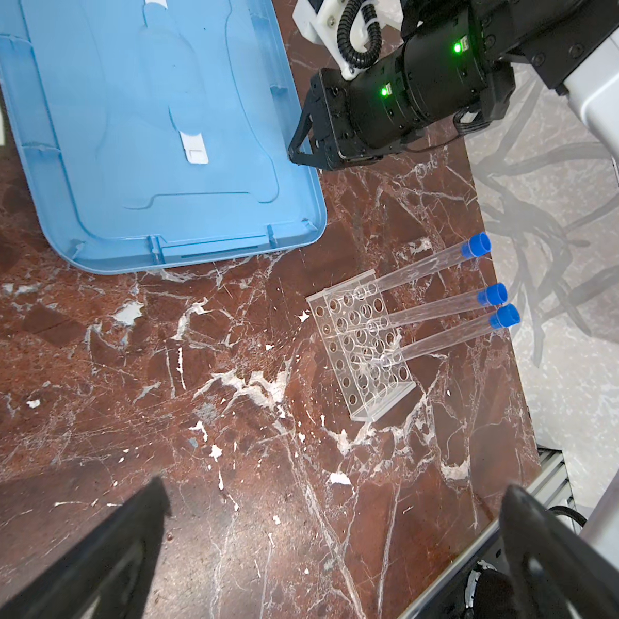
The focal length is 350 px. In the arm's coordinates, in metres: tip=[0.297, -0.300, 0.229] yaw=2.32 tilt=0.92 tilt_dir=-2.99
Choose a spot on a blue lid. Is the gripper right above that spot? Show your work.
Blue lid: pixel (124, 78)
Going straight down, the gripper lands at: (156, 443)
Error right in the image ≈ -0.057 m
Error up in the image ≈ 0.271 m
Image right, in the arm's axes = (cos(yaw), sin(yaw)) = (cos(2.32), sin(2.32)) = (-0.681, 0.732)
Image up, in the arm's axes = (-sin(yaw), cos(yaw)) = (-0.732, -0.681)
Move = error right × image right + error up × image up = -0.057 × (-0.681, 0.732) + 0.271 × (-0.732, -0.681) = (-0.160, -0.226) m
Target = tip + move = (0.297, -0.300) + (-0.160, -0.226) = (0.137, -0.526) m
Distance to move = √((-0.160)² + (-0.226)²) = 0.277 m
Lined up (within 0.02 m)? 0.277 ≥ 0.02, so no
